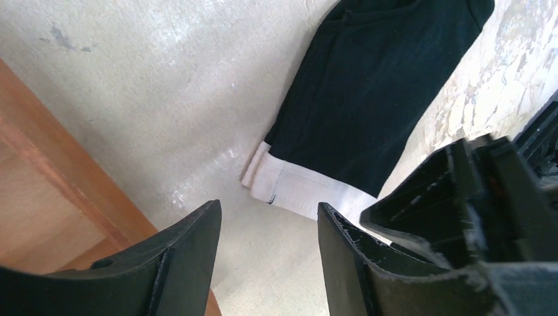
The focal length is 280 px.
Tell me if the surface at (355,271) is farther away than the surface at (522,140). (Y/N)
N

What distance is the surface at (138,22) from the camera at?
around 15.4 centimeters

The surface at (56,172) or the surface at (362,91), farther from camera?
the surface at (362,91)

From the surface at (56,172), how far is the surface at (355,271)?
around 12.3 centimeters

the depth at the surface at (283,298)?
around 26.8 centimeters

